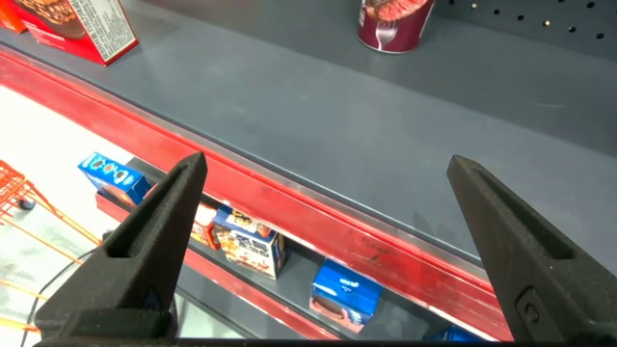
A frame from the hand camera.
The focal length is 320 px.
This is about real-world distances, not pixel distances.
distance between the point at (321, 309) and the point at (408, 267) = 30.6 centimetres
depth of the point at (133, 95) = 30.2 centimetres
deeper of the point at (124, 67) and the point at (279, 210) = The point at (124, 67)
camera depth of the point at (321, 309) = 50.9 centimetres
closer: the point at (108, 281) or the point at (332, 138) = The point at (108, 281)
